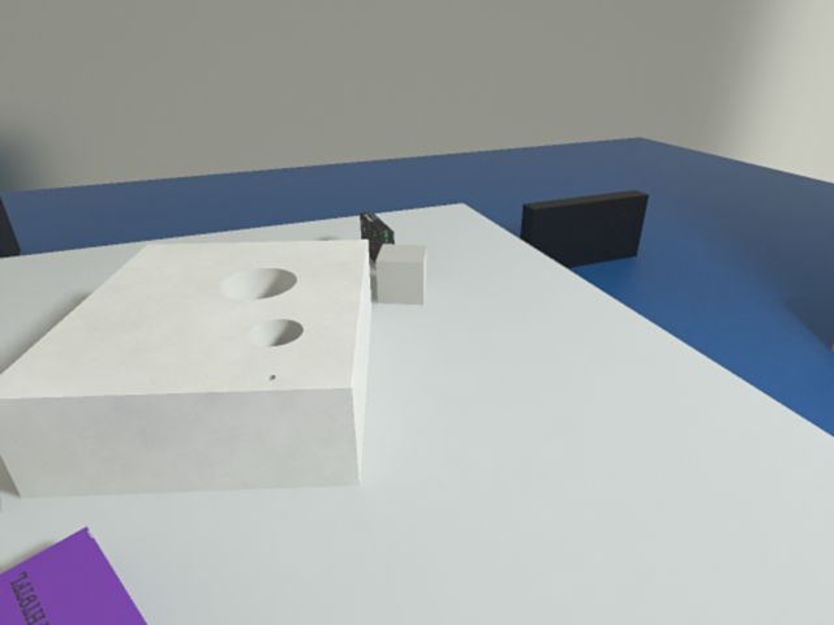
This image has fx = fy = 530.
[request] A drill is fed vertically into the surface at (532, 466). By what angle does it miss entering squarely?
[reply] 0°
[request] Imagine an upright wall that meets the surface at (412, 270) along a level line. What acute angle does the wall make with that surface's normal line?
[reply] 90°
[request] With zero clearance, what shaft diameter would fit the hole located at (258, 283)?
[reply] 2 inches
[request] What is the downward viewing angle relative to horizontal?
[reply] 28°
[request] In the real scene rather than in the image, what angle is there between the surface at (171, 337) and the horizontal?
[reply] 0°
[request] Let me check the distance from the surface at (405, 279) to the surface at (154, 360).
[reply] 9 inches
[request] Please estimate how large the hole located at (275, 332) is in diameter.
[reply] 1 inch
